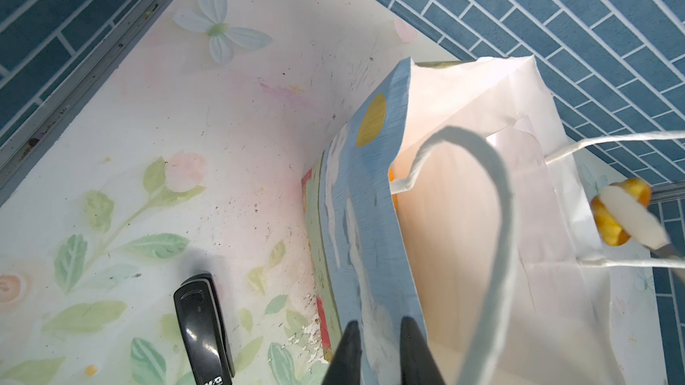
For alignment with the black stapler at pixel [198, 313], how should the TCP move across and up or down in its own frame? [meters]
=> left: 0.170, down: 0.140
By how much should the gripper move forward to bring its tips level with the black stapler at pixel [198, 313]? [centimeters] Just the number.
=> 11.8
